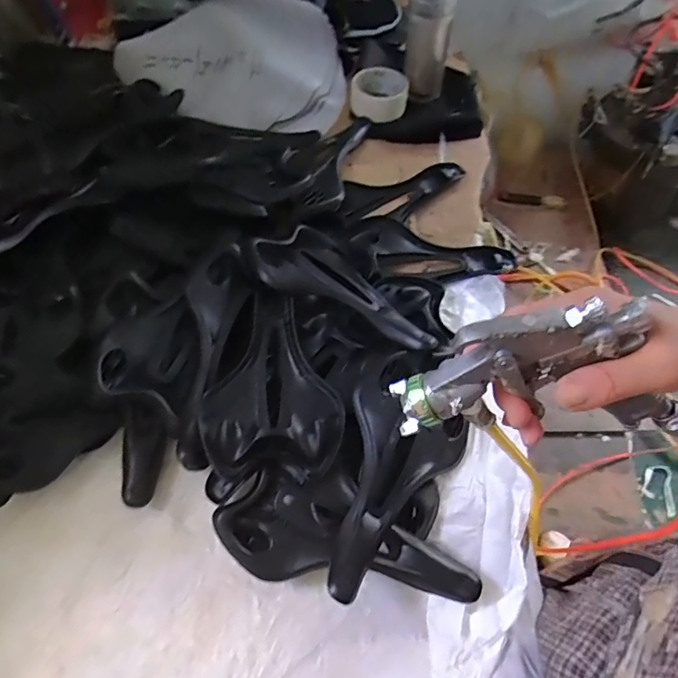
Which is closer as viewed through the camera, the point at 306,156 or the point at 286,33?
the point at 306,156

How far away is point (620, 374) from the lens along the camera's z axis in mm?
247

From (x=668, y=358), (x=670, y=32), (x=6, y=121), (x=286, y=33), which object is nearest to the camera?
(x=668, y=358)

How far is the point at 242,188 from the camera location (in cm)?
64.1

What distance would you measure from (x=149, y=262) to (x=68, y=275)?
9.1cm

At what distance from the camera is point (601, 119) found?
58.97 inches

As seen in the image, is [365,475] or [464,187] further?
[464,187]

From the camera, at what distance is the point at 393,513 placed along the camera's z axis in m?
0.495

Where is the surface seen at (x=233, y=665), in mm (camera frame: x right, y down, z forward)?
(-103, 319, 478)

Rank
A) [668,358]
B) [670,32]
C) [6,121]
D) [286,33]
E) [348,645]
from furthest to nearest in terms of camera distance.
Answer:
[670,32] → [286,33] → [6,121] → [348,645] → [668,358]

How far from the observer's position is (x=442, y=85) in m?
0.851

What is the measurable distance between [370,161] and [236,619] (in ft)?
2.121

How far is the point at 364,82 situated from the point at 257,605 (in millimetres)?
796

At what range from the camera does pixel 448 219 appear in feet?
2.383

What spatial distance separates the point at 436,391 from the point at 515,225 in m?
1.619

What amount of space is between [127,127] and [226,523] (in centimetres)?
57.1

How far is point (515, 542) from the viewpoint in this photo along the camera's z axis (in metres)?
0.513

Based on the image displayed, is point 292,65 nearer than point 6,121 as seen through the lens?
No

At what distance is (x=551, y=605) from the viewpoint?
50.9cm

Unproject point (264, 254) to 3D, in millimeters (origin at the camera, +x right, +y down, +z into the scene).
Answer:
(-90, -103, 593)

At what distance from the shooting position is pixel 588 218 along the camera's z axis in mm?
1618

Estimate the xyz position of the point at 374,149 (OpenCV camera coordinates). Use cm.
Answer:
(5.7, -30.2, 77.7)

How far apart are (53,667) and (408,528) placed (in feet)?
1.234
